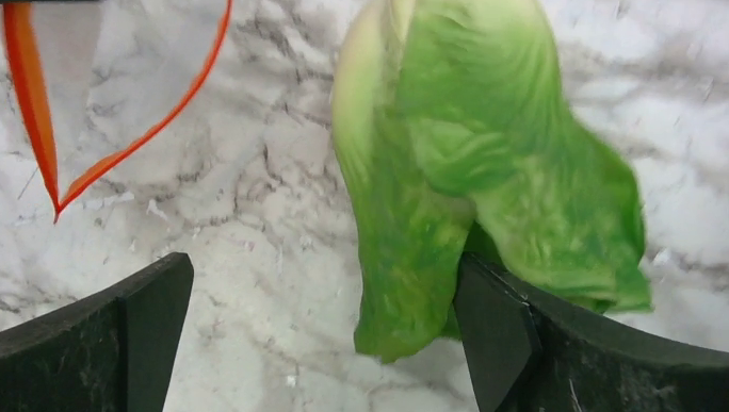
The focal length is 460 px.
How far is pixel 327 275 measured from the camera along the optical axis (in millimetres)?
249

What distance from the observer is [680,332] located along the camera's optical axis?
0.217 m

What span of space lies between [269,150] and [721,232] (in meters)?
0.233

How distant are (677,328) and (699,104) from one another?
11.1 centimetres

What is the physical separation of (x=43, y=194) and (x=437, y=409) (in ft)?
0.906

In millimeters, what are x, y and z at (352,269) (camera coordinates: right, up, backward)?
(-7, -34, -248)

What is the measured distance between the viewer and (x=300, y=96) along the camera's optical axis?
0.274 metres

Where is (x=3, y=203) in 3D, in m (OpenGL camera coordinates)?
(-0.242, 0.001, -0.294)

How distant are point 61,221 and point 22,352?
0.844 feet

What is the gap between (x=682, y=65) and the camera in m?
0.241

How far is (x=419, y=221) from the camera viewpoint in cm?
14.9

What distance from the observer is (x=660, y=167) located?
0.233 m

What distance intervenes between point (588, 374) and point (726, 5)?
0.263 m

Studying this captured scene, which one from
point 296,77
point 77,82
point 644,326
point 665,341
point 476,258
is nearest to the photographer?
point 665,341

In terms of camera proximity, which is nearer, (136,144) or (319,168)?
(319,168)

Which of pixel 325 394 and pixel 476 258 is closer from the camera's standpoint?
pixel 476 258

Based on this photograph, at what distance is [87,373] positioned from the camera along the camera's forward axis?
0.278 ft

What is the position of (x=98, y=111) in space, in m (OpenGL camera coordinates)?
(-0.177, 0.063, -0.297)

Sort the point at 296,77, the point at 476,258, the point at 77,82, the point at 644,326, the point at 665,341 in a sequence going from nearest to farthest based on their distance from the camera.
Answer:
the point at 665,341, the point at 476,258, the point at 644,326, the point at 296,77, the point at 77,82

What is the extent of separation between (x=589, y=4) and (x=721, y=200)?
0.121 meters

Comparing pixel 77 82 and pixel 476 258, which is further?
pixel 77 82

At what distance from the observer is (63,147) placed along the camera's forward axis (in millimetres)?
295

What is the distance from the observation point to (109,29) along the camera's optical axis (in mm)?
309
